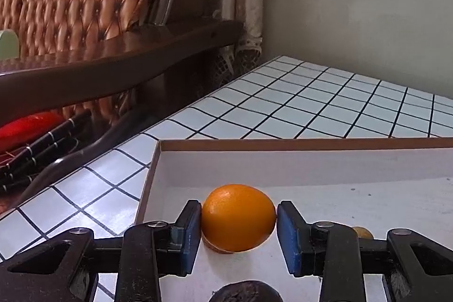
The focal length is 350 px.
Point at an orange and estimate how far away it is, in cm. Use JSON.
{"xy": [238, 217], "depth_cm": 13.5}
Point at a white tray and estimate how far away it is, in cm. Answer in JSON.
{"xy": [316, 162], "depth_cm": 28.8}
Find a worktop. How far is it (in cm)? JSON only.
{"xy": [288, 101], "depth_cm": 46.1}
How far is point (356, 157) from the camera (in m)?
0.289
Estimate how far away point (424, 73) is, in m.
0.540
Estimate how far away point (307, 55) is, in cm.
65.2
